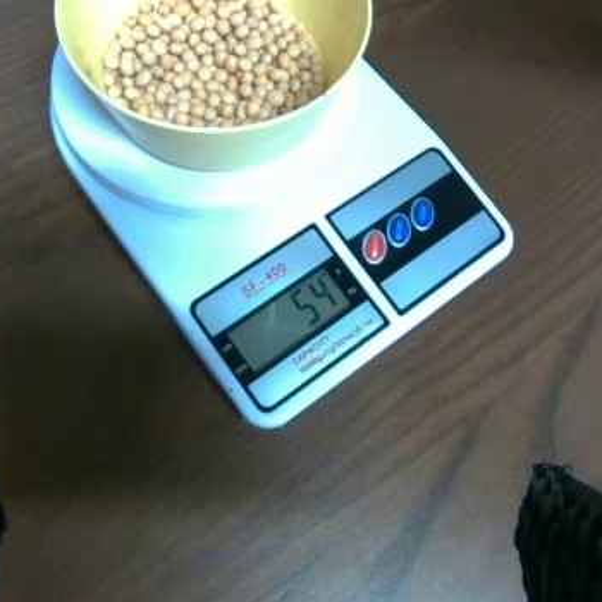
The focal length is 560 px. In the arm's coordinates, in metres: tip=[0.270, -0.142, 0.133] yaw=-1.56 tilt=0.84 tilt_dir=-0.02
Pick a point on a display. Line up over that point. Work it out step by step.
Display: pixel (307, 307)
Spot straight below the gripper: (246, 523)
Error right in the image: about 0.023 m
Error up in the image: about 0.087 m
Image right, in the arm's axes = (cos(yaw), sin(yaw)) = (cos(-1.56), sin(-1.56)) = (0.011, -1.000)
Image up, in the arm's axes = (-sin(yaw), cos(yaw)) = (1.000, 0.011)
Move = error right * image right + error up * image up = 0.023 * (0.011, -1.000) + 0.087 * (1.000, 0.011) = (0.087, -0.022) m
Goal = tip + move = (0.270, -0.142) + (0.087, -0.022) = (0.357, -0.164) m
Length of the move = sqrt(0.087^2 + (-0.022)^2) = 0.090 m
Lined up before the move (within 0.02 m)? 0.090 >= 0.02, so no
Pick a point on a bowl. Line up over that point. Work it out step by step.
Bowl: pixel (212, 148)
Spot straight below the gripper: (246, 523)
Error right in the image: about -0.017 m
Error up in the image: about 0.133 m
Image right, in the arm's axes = (cos(yaw), sin(yaw)) = (cos(-1.56), sin(-1.56)) = (0.011, -1.000)
Image up, in the arm's axes = (-sin(yaw), cos(yaw)) = (1.000, 0.011)
Move = error right * image right + error up * image up = -0.017 * (0.011, -1.000) + 0.133 * (1.000, 0.011) = (0.133, 0.018) m
Goal = tip + move = (0.270, -0.142) + (0.133, 0.018) = (0.403, -0.124) m
Length of the move = sqrt(0.133^2 + 0.018^2) = 0.134 m
Lined up before the move (within 0.02 m)? 0.134 >= 0.02, so no
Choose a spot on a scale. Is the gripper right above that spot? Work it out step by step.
Scale: pixel (303, 251)
Spot straight below the gripper: (246, 523)
Error right in the image: about 0.022 m
Error up in the image: about 0.112 m
Image right, in the arm's axes = (cos(yaw), sin(yaw)) = (cos(-1.56), sin(-1.56)) = (0.011, -1.000)
Image up, in the arm's axes = (-sin(yaw), cos(yaw)) = (1.000, 0.011)
Move = error right * image right + error up * image up = 0.022 * (0.011, -1.000) + 0.112 * (1.000, 0.011) = (0.112, -0.021) m
Goal = tip + move = (0.270, -0.142) + (0.112, -0.021) = (0.382, -0.163) m
Length of the move = sqrt(0.112^2 + (-0.021)^2) = 0.114 m
Lined up (within 0.02 m)? 0.114 >= 0.02, so no
